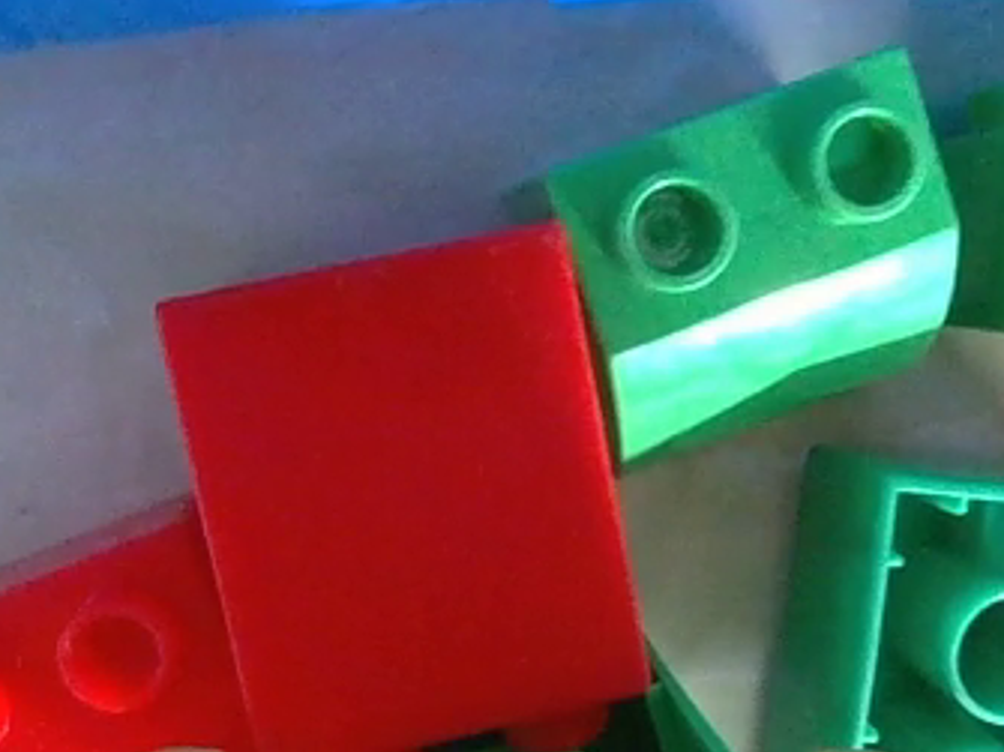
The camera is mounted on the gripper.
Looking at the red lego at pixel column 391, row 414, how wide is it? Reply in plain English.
Width-wise, the red lego at pixel column 391, row 414 comes in at 3.1 centimeters.
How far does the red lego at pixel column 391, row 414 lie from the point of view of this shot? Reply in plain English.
The depth of the red lego at pixel column 391, row 414 is 9.0 centimeters.
